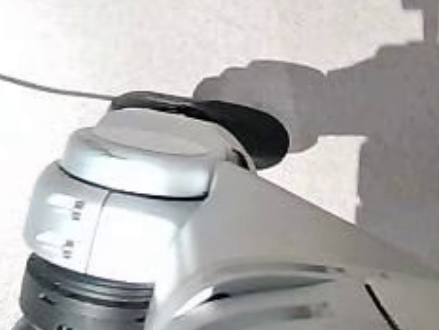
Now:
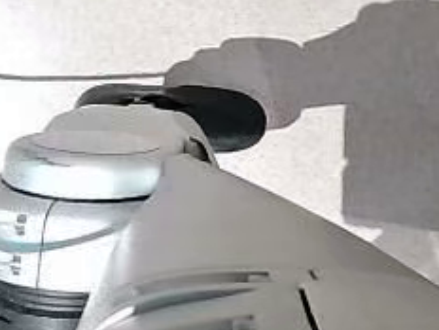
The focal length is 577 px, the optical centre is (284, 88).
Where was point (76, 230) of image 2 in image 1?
[128, 222]
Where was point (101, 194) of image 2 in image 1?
[154, 190]
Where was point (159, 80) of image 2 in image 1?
[188, 93]
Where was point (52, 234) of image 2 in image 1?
[105, 222]
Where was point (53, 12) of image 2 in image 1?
[98, 17]
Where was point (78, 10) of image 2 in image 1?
[122, 18]
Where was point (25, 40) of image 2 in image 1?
[68, 42]
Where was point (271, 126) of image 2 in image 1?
[293, 149]
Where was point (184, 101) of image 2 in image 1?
[214, 116]
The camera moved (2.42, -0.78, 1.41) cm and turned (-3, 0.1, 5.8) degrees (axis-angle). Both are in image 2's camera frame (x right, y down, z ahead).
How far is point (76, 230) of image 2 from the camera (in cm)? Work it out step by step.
Same point in image 1: (128, 222)
Lens distortion: small
With the camera's turn undone = (128, 222) rotated by (3, -0.1, -5.8) degrees = (141, 206)
Shift in x = 141 − 76 = 65 px
Pixels from centre = 141 − 284 = -143 px
Depth = (focal length × move right − pixels from centre × move ahead) / shift = (577 × 2.42 − (-143) × 1.41) / 65 = (1396.34 − (-201.63)) / 65 = 1597.97 / 65 = 24.6 cm
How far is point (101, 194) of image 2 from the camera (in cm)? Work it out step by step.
Same point in image 1: (154, 190)
Lens distortion: small
With the camera's turn undone = (154, 190) rotated by (3, -0.1, -5.8) degrees = (163, 172)
Shift in x = 163 − 101 = 62 px
Pixels from centre = 163 − 284 = -121 px
Depth = (focal length × move right − pixels from centre × move ahead) / shift = (577 × 2.42 − (-121) × 1.41) / 62 = (1396.34 − (-170.61)) / 62 = 1566.95 / 62 = 25.3 cm
